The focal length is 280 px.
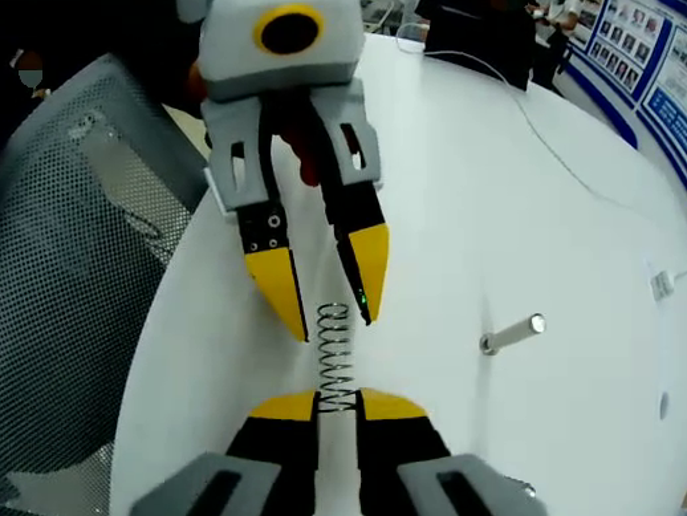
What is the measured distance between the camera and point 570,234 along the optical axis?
233mm

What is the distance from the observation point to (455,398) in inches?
6.22

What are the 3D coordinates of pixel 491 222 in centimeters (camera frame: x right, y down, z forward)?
(13.5, -3.3, 22.9)

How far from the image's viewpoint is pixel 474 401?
6.18 inches

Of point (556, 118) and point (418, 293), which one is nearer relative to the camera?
point (418, 293)

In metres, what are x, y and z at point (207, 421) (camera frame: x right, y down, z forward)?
(-0.086, 0.105, 0.141)

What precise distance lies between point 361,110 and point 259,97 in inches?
2.13

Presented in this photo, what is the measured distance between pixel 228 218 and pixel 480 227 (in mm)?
202

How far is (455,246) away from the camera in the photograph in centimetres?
21.4

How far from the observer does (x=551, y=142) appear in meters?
0.319

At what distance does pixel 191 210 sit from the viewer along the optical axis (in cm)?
23.6

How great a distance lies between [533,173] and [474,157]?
0.289ft

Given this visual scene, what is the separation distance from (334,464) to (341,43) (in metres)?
0.223

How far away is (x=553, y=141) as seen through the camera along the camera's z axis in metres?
0.323

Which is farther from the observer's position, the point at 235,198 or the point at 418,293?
the point at 418,293

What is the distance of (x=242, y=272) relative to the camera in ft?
0.632

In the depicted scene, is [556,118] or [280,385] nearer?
[280,385]

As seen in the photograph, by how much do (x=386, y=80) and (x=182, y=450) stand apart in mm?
474

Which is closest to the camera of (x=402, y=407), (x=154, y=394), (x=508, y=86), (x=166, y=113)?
(x=402, y=407)

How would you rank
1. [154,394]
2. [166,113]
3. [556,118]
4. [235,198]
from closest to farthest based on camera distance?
[235,198]
[154,394]
[166,113]
[556,118]

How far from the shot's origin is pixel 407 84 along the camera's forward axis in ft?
1.132

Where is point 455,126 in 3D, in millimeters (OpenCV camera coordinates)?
(138, -161, 298)
